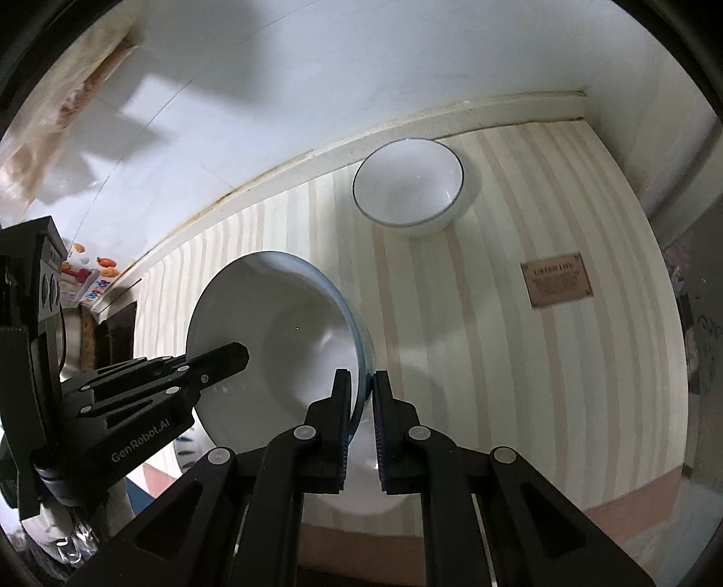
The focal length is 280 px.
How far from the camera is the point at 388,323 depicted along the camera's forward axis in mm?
286

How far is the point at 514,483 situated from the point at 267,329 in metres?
0.152

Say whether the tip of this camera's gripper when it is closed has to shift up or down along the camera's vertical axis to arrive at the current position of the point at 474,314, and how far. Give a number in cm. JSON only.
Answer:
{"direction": "up", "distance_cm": 3.0}

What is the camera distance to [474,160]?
0.284 m

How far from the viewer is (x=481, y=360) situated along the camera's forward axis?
0.798ft

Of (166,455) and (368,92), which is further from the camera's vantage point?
(166,455)

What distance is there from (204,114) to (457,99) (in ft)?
0.992

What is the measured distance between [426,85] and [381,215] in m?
0.172

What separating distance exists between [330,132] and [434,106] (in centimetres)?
13.4

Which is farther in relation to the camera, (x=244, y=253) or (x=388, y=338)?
(x=244, y=253)

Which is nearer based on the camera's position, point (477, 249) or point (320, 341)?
point (320, 341)

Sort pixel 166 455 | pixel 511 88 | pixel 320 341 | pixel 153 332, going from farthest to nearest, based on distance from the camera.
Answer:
pixel 153 332 > pixel 166 455 > pixel 511 88 > pixel 320 341

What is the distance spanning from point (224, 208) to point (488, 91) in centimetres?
42.3

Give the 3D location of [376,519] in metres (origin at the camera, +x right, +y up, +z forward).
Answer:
(0.016, -0.231, 0.242)

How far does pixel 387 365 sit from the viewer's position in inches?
10.88

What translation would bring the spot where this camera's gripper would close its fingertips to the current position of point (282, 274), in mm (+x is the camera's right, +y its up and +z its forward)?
(-42, 54, 11)

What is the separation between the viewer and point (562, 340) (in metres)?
0.215

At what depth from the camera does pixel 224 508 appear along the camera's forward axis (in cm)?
4.9

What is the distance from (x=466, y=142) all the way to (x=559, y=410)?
1.066 feet

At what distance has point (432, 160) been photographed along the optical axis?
0.867 feet

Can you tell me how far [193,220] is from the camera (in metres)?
0.412

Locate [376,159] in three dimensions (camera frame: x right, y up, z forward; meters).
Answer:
(0.016, 0.160, 0.272)

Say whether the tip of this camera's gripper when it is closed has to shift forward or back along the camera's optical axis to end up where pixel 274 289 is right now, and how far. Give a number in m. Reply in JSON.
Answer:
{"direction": "forward", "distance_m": 0.022}

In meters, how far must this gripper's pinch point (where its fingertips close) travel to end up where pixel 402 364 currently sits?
0.148

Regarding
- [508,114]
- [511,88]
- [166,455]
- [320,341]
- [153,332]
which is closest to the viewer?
[320,341]

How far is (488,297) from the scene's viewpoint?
0.252 m

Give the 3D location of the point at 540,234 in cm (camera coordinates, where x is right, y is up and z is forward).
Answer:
(18.6, 7.6, 24.1)
